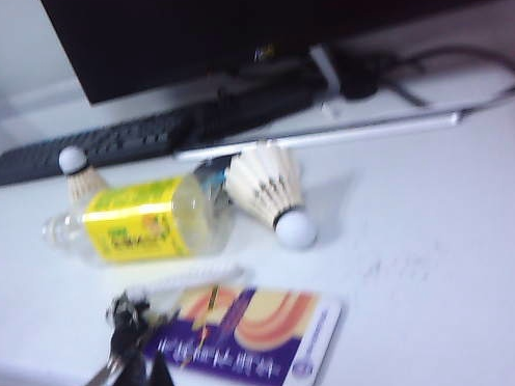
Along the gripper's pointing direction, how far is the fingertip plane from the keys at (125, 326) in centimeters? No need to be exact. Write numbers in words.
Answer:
Fourteen centimetres
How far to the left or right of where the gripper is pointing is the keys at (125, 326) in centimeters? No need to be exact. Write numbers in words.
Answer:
Four centimetres to the left
